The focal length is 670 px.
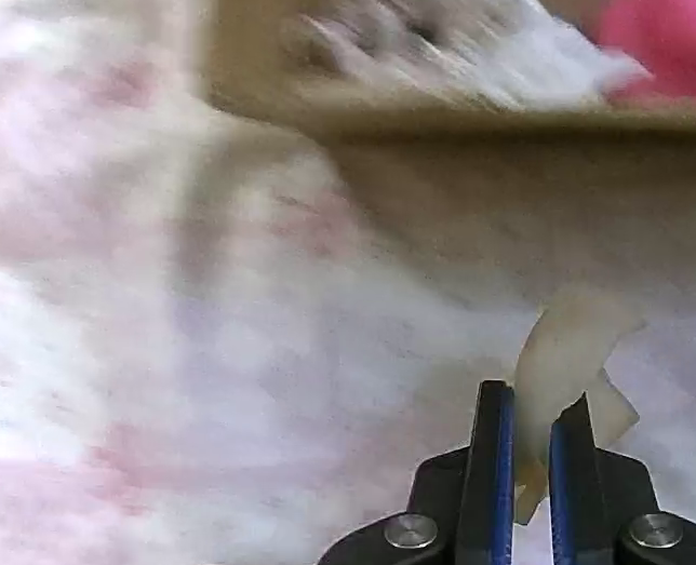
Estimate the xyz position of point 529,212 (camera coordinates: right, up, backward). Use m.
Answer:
(0.049, 0.019, -0.177)

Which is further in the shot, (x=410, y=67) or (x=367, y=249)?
(x=367, y=249)

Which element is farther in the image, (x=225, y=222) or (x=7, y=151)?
(x=7, y=151)

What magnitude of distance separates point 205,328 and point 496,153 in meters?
0.10

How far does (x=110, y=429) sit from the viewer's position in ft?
0.59

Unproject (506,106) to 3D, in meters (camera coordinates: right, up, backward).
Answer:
(0.027, 0.031, -0.111)

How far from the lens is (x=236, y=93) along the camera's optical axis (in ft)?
0.38

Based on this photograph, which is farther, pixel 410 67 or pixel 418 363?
pixel 418 363

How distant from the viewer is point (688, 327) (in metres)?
0.16

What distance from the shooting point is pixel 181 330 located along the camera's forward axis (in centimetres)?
18.1

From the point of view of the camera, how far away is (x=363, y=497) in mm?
164

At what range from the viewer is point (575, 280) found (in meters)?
0.17

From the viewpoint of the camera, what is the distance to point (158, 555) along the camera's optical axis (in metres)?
0.17

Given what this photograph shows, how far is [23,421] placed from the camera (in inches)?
7.32

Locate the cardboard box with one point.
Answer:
[644, 116]

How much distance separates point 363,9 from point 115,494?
152mm

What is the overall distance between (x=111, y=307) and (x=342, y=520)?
0.09m
